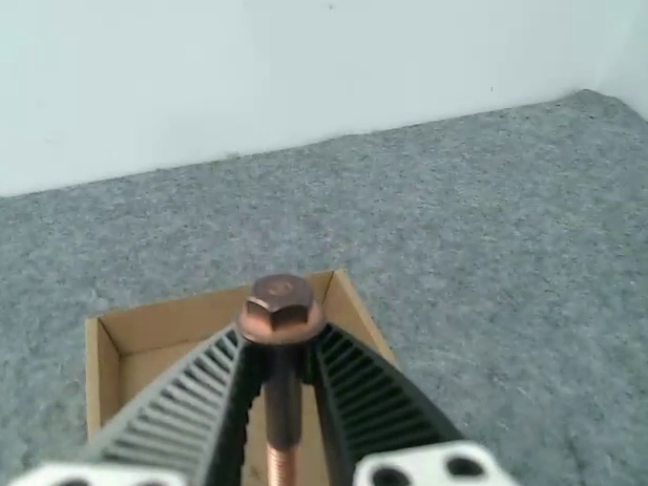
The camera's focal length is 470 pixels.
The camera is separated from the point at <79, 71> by 331 millimeters.
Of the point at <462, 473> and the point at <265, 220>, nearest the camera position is the point at <462, 473>.
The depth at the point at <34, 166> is 361 millimeters.
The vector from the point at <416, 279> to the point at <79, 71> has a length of 275 millimeters.
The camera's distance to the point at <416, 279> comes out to 327 millimeters.
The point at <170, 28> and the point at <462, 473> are 353 millimeters apart.
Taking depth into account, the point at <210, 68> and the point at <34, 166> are 153 millimeters apart.
